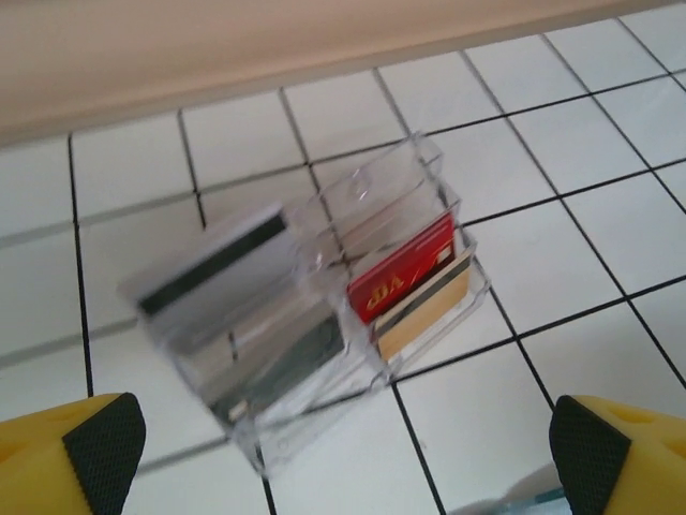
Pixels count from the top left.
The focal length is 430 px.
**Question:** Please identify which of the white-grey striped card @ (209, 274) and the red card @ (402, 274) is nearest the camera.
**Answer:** the white-grey striped card

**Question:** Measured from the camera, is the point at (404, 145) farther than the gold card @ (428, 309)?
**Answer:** yes

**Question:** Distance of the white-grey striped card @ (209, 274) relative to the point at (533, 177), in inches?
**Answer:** 12 in

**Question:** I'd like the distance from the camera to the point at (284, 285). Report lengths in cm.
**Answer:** 26 cm

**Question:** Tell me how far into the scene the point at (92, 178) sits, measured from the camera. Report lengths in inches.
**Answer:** 14 in

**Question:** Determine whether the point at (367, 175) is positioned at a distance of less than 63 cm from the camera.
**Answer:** yes

